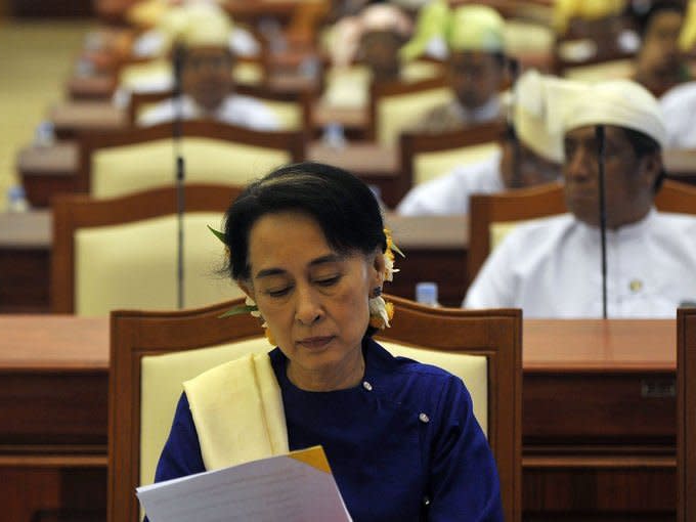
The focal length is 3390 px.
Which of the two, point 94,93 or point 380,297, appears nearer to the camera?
point 380,297

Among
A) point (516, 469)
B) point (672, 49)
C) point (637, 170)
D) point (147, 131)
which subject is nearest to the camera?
point (516, 469)

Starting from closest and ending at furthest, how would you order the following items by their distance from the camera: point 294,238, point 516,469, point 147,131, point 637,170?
point 294,238
point 516,469
point 637,170
point 147,131

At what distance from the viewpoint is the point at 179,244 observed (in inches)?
294

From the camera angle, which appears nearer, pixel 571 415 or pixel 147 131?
pixel 571 415

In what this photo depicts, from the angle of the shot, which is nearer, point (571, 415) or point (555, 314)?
point (571, 415)

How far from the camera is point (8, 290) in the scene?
9.34m

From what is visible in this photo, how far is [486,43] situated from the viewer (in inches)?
502

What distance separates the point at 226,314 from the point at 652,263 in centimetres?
301

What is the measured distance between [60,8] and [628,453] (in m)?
25.6

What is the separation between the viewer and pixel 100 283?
7510mm

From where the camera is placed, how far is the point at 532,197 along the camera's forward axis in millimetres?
7873

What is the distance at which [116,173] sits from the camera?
391 inches

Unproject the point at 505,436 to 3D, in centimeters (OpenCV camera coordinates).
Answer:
(23, 26, 503)

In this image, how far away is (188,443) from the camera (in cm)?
435

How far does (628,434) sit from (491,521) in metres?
1.52

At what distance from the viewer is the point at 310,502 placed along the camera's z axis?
13.3ft

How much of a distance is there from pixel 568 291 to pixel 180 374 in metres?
2.58

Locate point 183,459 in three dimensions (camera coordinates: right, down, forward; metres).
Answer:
(-0.21, 0.25, 4.34)

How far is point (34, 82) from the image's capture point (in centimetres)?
2530

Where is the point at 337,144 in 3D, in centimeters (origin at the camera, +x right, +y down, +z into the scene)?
(-4, -43, 1254)

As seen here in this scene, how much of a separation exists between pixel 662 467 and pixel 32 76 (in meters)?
20.4

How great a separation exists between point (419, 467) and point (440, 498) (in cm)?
5
